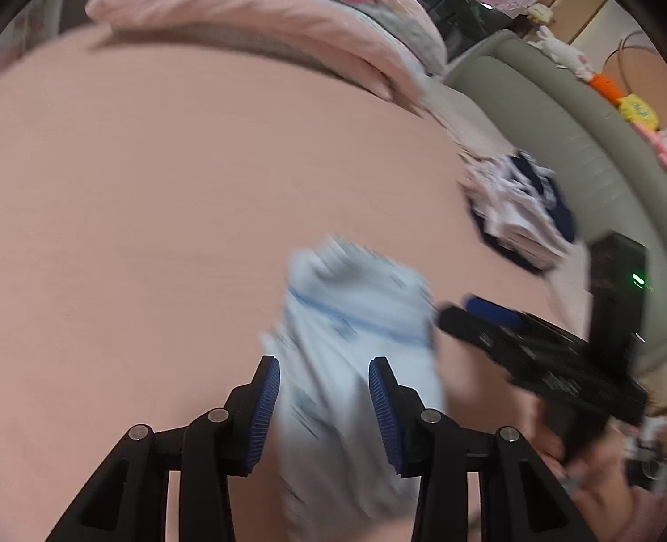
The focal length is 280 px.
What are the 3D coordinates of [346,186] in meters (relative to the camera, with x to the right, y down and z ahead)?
(0.016, -0.102, 0.322)

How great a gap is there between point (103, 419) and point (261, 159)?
290mm

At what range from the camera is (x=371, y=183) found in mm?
351

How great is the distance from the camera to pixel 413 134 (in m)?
0.544

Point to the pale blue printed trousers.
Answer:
(349, 344)

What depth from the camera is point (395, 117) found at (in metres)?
0.558

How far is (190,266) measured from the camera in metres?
0.191

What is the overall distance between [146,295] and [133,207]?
9.1 cm

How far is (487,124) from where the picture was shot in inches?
34.24

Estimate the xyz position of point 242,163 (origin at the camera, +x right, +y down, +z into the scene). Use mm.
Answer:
(-97, -118, 273)

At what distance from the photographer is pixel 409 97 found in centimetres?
66.1

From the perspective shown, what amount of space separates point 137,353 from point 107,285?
5.9cm

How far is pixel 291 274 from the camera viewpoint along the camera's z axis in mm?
221

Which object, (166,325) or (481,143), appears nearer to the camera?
(166,325)

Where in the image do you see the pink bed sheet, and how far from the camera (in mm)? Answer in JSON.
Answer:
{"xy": [148, 232], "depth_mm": 188}

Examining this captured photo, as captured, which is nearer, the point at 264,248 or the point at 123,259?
the point at 123,259

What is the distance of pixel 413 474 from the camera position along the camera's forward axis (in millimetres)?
62

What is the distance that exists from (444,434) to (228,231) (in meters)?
0.213
